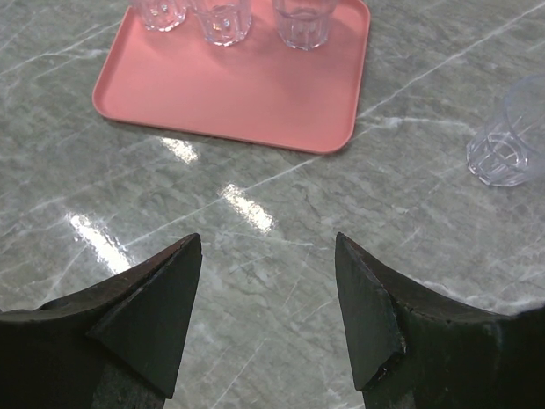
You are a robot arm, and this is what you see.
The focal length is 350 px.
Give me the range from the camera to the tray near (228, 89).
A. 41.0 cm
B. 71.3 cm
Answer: A
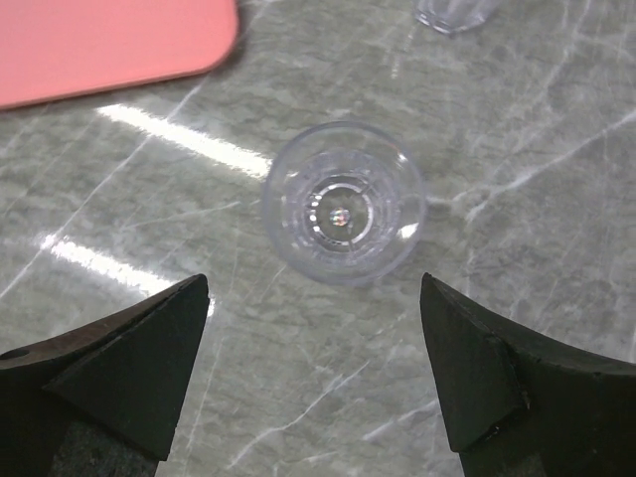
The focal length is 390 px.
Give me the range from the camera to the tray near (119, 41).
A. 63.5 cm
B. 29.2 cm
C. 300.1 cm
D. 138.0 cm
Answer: B
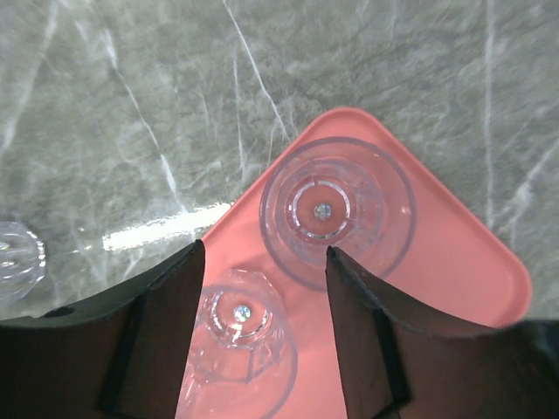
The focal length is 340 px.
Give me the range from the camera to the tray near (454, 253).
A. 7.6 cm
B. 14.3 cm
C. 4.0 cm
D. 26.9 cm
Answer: D
